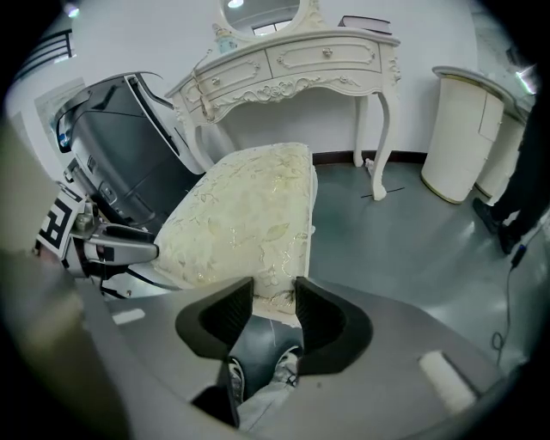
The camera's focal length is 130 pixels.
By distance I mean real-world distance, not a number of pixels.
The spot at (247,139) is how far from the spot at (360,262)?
104.8cm.

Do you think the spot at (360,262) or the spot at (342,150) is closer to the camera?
The spot at (360,262).

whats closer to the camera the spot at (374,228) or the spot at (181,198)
The spot at (374,228).

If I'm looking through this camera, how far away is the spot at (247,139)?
90.2cm.

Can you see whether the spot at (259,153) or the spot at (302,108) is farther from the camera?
The spot at (302,108).

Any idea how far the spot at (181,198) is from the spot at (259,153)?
62.7cm.

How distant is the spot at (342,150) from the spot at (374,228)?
62.9cm.

